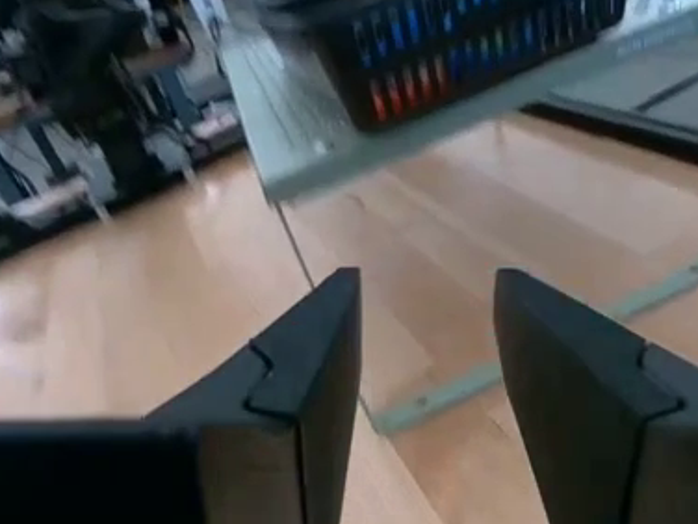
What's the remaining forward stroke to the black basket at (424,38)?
About 5.4 inches.
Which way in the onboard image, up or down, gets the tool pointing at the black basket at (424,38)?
The gripper should go up.
